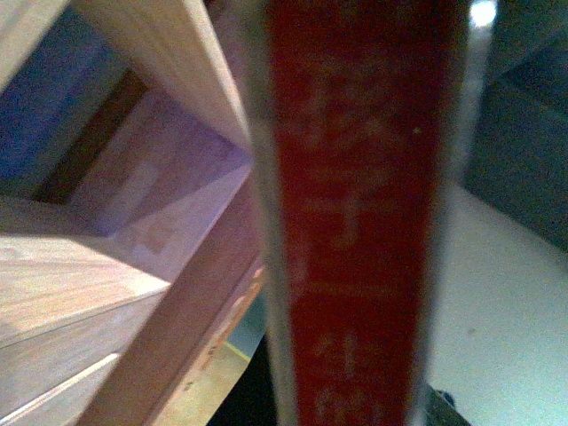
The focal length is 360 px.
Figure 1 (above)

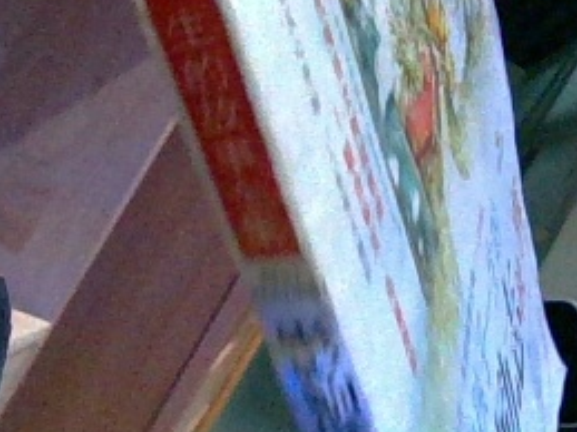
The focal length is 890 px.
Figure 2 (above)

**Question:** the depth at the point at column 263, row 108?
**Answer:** The depth is 7.5 cm.

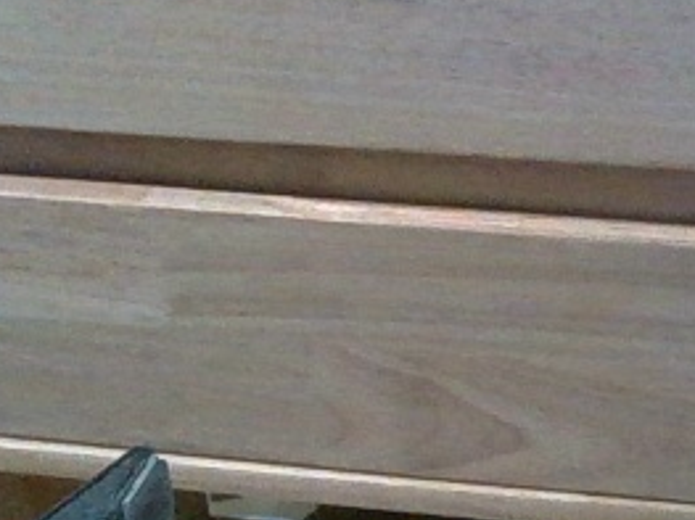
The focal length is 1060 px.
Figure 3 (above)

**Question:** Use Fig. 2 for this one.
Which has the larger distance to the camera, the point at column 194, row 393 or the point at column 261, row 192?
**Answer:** Farther: the point at column 194, row 393

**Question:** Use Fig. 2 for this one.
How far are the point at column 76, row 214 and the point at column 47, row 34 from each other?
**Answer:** Around 15.2 cm.

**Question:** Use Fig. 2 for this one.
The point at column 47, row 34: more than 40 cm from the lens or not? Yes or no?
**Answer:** yes

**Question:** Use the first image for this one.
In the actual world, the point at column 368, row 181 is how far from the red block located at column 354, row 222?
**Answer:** Straight line: 0.7 cm.

